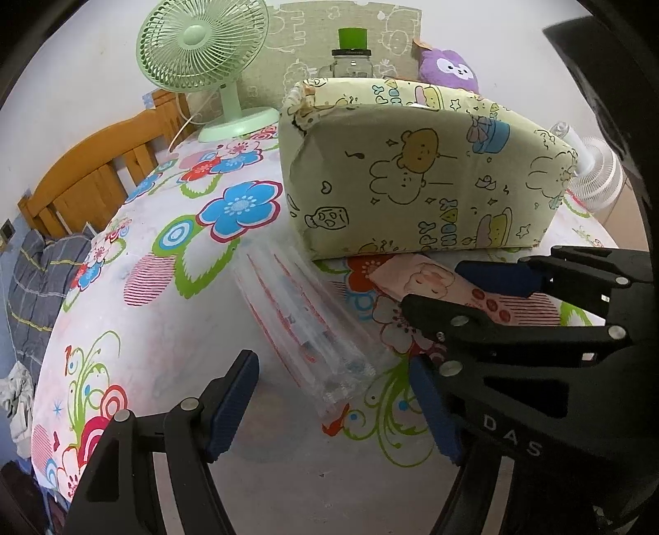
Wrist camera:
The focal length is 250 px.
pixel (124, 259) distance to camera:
19 cm
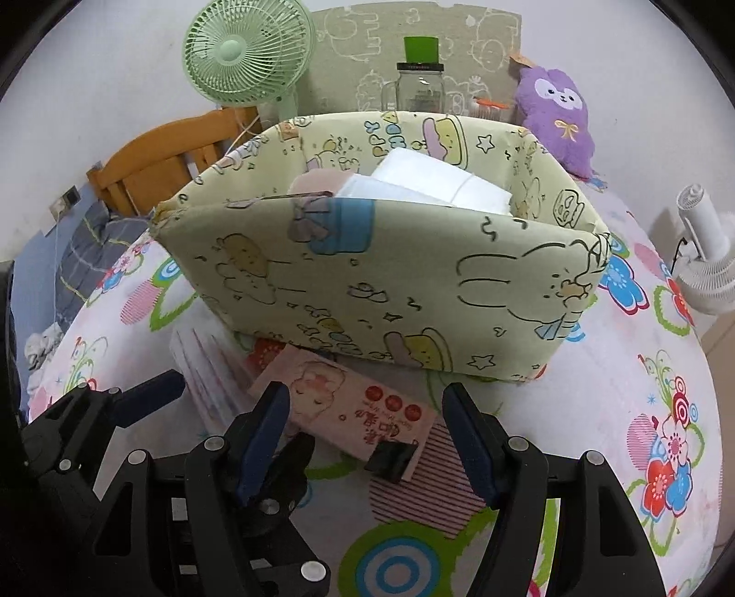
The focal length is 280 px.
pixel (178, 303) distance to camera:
21 cm
